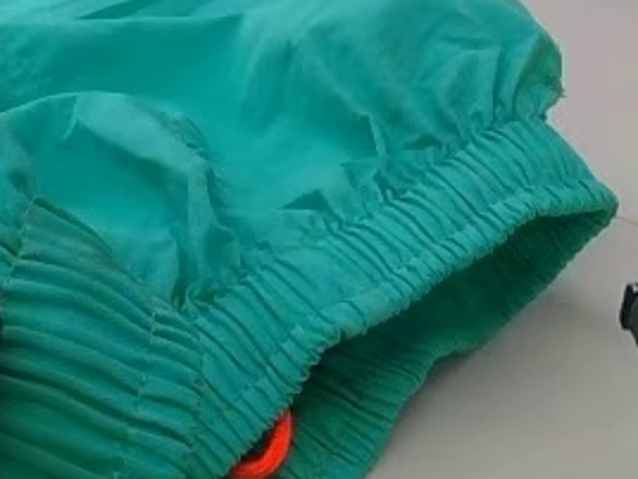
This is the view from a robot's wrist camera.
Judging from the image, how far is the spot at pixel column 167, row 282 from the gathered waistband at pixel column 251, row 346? About 0.02 m
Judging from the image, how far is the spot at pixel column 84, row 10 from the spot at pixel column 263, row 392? About 0.17 m
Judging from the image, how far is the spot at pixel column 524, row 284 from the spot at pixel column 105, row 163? About 0.09 m
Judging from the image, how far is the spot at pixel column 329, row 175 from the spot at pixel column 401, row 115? About 0.02 m
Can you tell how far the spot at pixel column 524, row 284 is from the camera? About 0.21 m
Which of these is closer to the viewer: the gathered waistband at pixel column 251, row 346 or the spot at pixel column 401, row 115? The gathered waistband at pixel column 251, row 346
